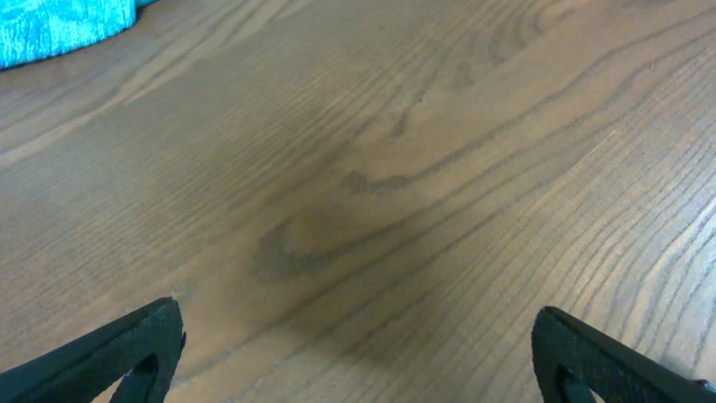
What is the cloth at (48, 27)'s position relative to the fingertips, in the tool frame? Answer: 27.6 centimetres left, 7.8 centimetres up, 28.3 centimetres forward
